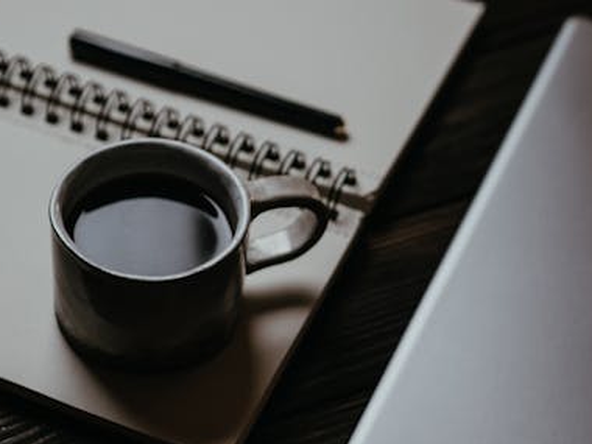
Looking through the camera, the mug handle is about 766 mm away.
Looking through the camera, the coffee mug at (161,239) is about 725 mm away.
Looking through the camera, the metal spiral wire is about 836 mm away.
Looking through the camera, the black pen is about 846 mm away.
Looking through the camera, the black coffee is about 730 mm away.
